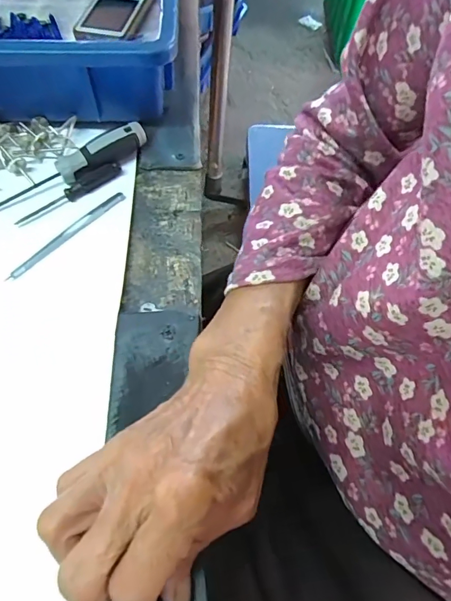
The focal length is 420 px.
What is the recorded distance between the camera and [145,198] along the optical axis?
1.089 ft

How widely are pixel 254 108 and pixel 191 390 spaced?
5.064ft

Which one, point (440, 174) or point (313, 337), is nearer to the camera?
point (440, 174)

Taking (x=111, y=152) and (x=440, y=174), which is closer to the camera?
(x=440, y=174)

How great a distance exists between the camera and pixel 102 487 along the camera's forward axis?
17.3cm

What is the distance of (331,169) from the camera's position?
0.266m

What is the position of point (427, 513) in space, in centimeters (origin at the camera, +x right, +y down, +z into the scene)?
(9.9, 10.5, 21.1)

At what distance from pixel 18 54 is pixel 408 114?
27.1 centimetres

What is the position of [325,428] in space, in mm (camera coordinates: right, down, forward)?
(60, 77, 256)

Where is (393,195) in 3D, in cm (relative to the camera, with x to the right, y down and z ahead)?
(9.0, -5.7, 22.6)

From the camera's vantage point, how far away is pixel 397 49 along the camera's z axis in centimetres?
22.0

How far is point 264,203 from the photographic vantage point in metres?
0.273

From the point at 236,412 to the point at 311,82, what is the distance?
1.776m

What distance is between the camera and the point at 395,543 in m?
0.229

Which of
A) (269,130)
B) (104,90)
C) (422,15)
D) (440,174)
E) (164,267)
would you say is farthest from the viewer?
(269,130)

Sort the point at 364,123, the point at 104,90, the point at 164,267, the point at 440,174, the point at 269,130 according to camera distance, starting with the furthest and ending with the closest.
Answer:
the point at 269,130 → the point at 104,90 → the point at 164,267 → the point at 364,123 → the point at 440,174

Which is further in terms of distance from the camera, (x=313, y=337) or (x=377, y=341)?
(x=313, y=337)

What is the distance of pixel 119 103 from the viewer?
347 mm

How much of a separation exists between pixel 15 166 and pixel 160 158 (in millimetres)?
119

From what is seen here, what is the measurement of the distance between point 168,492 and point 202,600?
77mm

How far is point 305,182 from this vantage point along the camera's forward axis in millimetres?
265

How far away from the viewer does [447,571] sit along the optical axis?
0.209m

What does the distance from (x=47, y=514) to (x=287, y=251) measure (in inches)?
6.89
